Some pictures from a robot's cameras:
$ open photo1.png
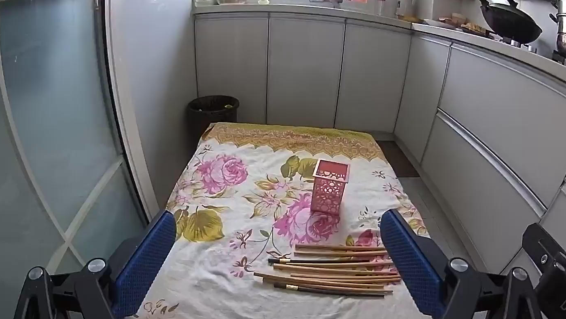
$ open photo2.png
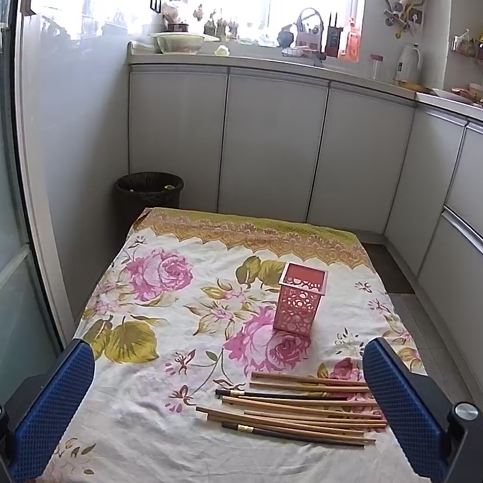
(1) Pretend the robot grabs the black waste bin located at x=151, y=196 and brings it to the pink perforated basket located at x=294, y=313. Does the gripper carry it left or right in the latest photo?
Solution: right
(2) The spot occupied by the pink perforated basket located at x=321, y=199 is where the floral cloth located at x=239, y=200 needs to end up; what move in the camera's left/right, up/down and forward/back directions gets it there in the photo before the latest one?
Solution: right by 7.4 in, up by 0.5 in, back by 1.6 in
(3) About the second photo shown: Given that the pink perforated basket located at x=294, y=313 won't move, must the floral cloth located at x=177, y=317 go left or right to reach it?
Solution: right
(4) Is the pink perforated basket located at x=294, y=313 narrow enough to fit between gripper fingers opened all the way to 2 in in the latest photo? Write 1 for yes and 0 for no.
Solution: 0
